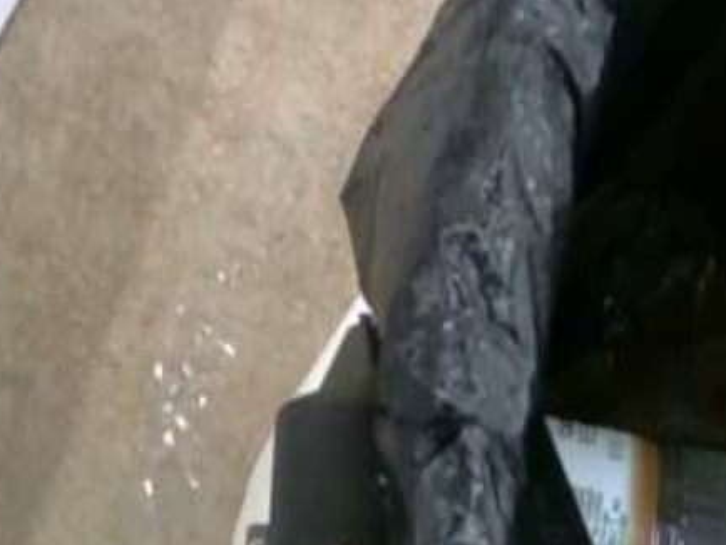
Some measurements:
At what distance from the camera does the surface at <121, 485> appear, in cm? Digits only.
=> 48.4
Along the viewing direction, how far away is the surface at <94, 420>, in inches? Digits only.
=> 19.6
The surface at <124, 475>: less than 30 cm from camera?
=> no
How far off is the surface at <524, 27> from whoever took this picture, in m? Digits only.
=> 0.114
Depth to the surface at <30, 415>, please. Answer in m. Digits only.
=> 0.487
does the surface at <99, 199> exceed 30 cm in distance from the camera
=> yes
